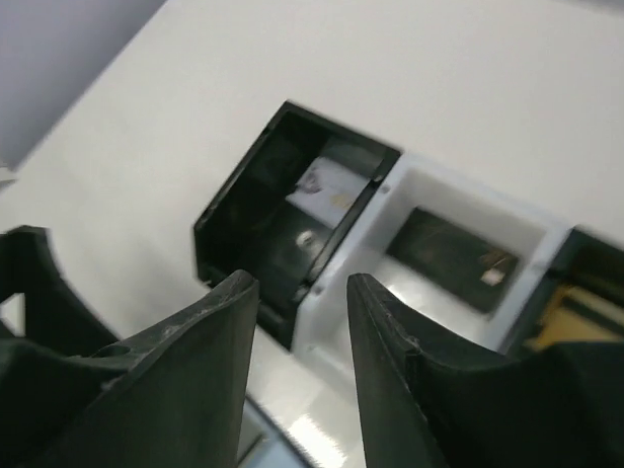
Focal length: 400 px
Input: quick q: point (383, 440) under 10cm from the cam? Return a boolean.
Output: true
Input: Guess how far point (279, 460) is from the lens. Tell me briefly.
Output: Somewhere near 32.3cm.
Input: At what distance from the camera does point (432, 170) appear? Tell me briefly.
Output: Roughly 28.5cm.
